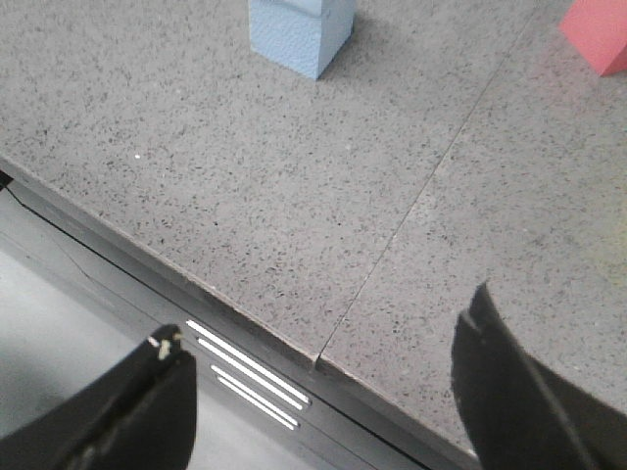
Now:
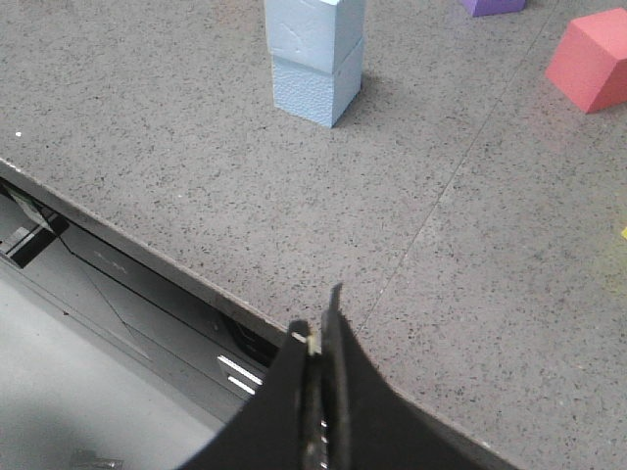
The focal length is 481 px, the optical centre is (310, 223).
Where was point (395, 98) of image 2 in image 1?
[390, 47]
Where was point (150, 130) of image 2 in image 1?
[103, 73]
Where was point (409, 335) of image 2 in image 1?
[395, 329]
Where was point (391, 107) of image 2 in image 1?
[385, 57]
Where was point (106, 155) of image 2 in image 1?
[50, 102]
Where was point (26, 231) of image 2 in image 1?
out of view
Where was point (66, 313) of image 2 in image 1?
[27, 256]
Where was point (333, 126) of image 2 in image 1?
[318, 78]
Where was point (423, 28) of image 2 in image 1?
out of view
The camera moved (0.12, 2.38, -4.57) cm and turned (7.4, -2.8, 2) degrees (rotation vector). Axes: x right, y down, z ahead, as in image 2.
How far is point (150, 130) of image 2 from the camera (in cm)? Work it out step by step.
Match in image 1: (103, 73)
Lens distortion: small
Corrected for the turn = (103, 73) rotated by (-7.4, 2.8, -2) degrees = (132, 148)
Parallax in x = 132 - 150 = -18 px
Pixels from centre = 132 - 310 = -178 px
Depth = (focal length * move right - pixels from centre * move ahead) / parallax = (481 * 0.12 - (-178) * (-4.57)) / (-18) = (57.72 - 813.46) / (-18) = -755.74 / (-18) = 42.0 cm
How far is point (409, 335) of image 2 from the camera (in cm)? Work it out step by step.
Match in image 1: (395, 329)
Lens distortion: small
Corrected for the turn = (395, 329) rotated by (-7.4, 2.8, -2) degrees = (428, 394)
Parallax in y = 394 - 335 = 59 px
Pixels from centre = 394 - 223 = 171 px
Depth = (focal length * move down - pixels from centre * move ahead) / parallax = (481 * 2.38 - 171 * (-4.57)) / 59 = (1144.78 - (-781.47)) / 59 = 1926.25 / 59 = 32.6 cm
